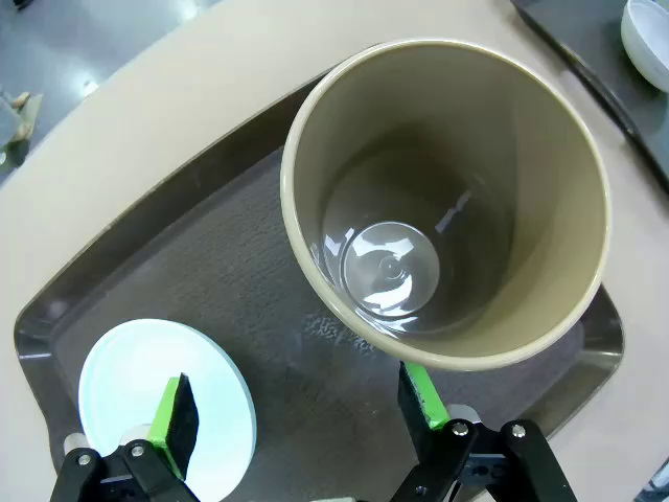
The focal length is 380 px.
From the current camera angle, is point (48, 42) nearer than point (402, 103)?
No

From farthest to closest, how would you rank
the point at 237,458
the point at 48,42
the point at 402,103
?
the point at 48,42 → the point at 237,458 → the point at 402,103

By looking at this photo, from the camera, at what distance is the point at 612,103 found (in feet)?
0.85

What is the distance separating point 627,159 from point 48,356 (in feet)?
1.73

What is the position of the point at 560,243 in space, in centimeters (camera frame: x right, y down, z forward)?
(7.1, -0.5, 9.9)

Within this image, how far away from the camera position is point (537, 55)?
0.28 metres

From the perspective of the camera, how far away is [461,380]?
0.751ft

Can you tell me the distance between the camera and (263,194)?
0.26 metres

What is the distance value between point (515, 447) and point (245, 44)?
338 millimetres

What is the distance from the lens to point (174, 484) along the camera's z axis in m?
0.08

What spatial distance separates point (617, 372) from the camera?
224 millimetres

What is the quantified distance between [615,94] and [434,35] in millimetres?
186

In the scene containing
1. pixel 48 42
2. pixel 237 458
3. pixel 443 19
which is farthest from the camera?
pixel 48 42

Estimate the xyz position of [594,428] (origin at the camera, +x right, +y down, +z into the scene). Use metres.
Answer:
(0.205, 0.129, 0.218)

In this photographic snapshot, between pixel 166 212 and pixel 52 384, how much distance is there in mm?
173

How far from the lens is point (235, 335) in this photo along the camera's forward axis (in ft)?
0.79

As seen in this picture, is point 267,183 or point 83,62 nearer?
point 267,183

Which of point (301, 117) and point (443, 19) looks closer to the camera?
point (301, 117)

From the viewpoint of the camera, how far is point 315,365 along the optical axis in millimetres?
236

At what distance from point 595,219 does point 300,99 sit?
21.2 centimetres

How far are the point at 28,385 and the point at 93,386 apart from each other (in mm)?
136

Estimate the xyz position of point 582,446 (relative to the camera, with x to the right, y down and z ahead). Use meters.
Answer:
(0.195, 0.142, 0.216)

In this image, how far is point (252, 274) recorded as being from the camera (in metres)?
0.25
